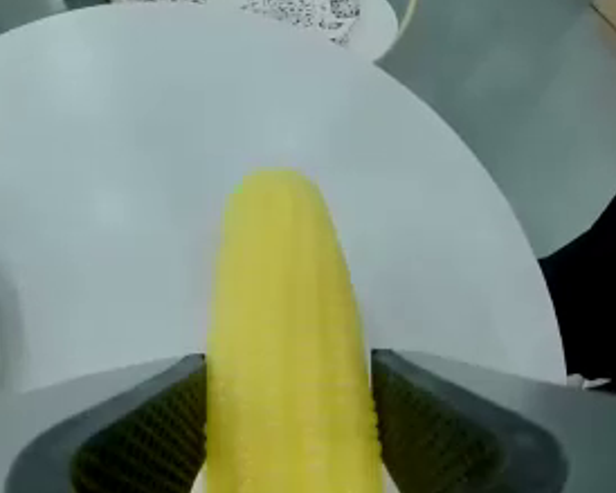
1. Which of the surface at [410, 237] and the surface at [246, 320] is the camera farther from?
surface at [410, 237]
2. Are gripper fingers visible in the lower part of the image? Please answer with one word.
Yes
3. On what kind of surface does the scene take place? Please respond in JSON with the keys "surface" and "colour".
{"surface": "round-edged tabletop", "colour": "white"}
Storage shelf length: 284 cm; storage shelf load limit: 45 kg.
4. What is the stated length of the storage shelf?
284 cm
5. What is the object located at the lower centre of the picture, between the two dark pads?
It is a yellow corn cob.
